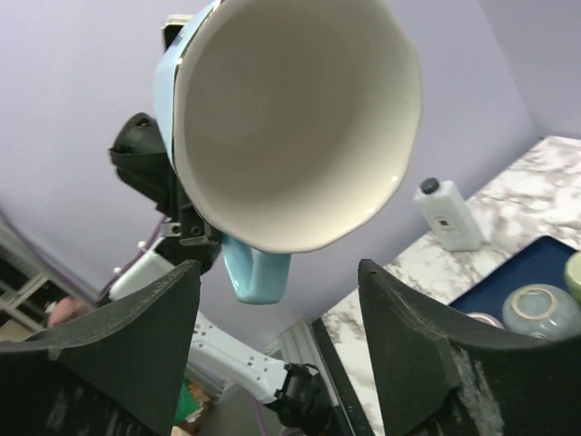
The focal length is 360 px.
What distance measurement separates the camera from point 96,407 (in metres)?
0.070

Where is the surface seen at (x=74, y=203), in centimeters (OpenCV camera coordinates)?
(-43.9, -3.4, 71.1)

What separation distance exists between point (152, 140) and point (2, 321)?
2.543m

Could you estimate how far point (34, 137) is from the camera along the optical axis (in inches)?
25.98

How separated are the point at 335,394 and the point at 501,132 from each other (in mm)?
721

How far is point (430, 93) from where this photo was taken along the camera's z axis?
2.601ft

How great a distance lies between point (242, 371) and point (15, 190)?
557mm

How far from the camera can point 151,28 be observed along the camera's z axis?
0.642m

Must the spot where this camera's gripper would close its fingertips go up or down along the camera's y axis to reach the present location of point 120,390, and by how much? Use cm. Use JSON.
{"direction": "down", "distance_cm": 1.8}

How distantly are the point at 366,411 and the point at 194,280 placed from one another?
611mm

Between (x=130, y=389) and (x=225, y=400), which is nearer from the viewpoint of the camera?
(x=130, y=389)

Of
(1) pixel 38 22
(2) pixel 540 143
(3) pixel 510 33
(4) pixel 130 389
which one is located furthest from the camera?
(2) pixel 540 143

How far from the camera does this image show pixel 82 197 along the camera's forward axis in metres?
0.711

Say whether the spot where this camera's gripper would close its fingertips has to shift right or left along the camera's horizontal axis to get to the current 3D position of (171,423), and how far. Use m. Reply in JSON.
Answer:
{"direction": "left", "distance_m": 0.032}

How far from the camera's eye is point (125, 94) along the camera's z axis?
2.190ft

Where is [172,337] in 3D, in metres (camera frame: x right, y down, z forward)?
(-0.038, 0.037, 0.112)

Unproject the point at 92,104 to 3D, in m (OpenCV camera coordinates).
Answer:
(-0.377, -0.216, 0.662)

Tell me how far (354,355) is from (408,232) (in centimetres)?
34.0

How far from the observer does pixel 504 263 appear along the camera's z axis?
66.0cm

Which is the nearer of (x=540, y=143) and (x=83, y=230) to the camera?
(x=83, y=230)

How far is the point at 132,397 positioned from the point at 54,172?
749 mm

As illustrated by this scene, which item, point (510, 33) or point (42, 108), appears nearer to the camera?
point (42, 108)

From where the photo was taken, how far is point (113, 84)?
659 mm

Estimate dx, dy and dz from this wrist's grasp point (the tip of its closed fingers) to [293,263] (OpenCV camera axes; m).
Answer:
(0.008, 0.087, 0.720)

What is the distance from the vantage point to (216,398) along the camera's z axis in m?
0.895

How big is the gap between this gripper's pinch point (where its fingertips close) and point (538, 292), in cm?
50.3

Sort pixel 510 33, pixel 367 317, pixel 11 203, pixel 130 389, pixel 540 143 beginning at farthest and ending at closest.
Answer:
pixel 540 143 → pixel 510 33 → pixel 11 203 → pixel 367 317 → pixel 130 389
